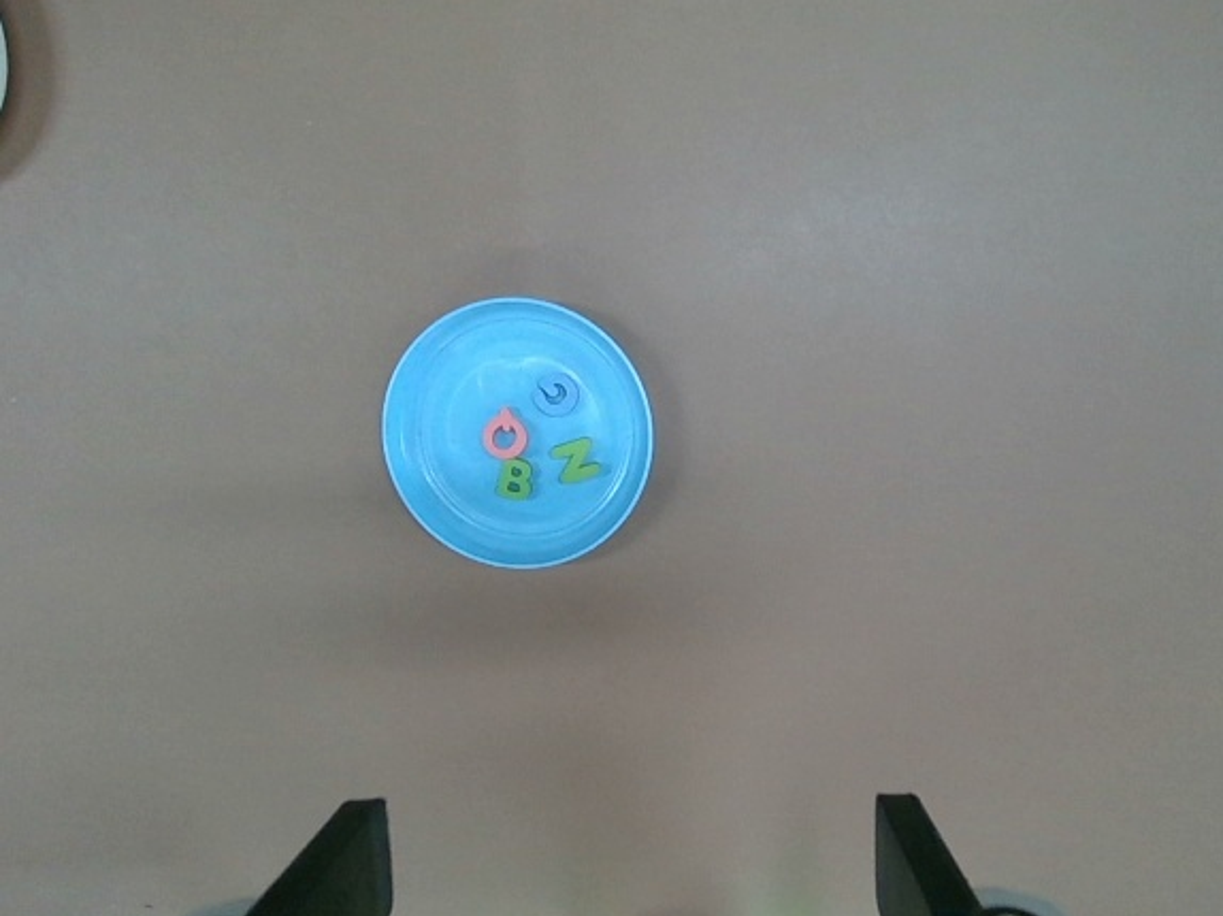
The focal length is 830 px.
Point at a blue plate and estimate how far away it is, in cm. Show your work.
Position in the image: (518, 422)
Edges: (384, 433), (653, 433)
Span in pixels = 653 - 384 = 269 px
True span ~ 19.7 cm
Depth = focal length * true span / span in pixels = 830 * 19.7 / 269 = 60.8 cm
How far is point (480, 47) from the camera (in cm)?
56.9
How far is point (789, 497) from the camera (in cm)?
62.9
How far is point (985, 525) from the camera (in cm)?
63.0
